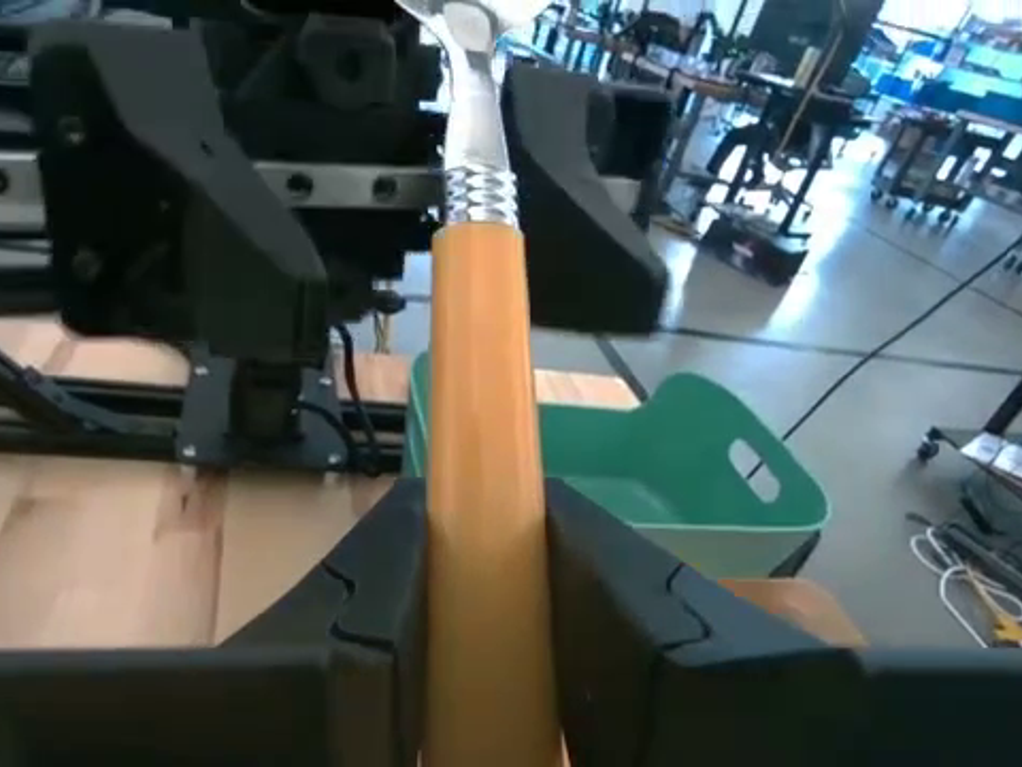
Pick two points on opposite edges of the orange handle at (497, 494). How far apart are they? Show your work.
Real size ~ 1.5 cm
Edge pixels: (429, 494), (541, 494)
Apparent size = 541 - 429 = 112 px
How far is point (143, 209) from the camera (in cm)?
13.1
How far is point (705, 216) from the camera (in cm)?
443.5
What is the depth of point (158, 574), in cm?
43.8
